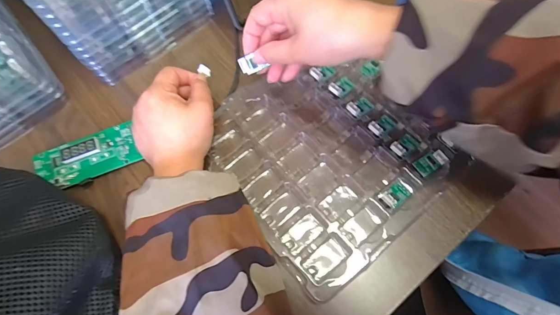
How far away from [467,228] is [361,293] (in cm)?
11.5

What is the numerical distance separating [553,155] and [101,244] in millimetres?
356

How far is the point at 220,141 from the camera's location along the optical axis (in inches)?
13.72

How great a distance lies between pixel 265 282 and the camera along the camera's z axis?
244 millimetres

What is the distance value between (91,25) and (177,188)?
0.694ft

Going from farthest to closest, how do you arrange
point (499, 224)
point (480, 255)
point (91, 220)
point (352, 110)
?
point (499, 224) → point (480, 255) → point (352, 110) → point (91, 220)

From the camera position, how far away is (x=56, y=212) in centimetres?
29.3

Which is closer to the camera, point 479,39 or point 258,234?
point 479,39

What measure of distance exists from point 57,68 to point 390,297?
1.441 ft

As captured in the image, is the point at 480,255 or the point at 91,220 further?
the point at 480,255

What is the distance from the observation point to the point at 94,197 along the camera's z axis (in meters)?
0.33

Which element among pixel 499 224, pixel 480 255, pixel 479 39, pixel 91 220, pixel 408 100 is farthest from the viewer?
pixel 499 224

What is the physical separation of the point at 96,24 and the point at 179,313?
29.3 centimetres

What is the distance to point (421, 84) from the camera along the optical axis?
22.7 centimetres

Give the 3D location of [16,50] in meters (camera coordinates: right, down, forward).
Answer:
(-0.269, -0.109, 0.340)

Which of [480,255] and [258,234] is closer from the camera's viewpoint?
[258,234]

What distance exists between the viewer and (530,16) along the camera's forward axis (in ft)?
0.66

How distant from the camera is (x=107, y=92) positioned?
38.0cm

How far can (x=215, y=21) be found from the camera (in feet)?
1.34

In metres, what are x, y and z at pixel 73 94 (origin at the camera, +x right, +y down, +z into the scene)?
(-0.236, -0.072, 0.380)

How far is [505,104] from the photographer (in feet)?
0.73

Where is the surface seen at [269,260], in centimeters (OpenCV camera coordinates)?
(-0.8, 8.1, 25.9)

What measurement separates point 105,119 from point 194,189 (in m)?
0.18
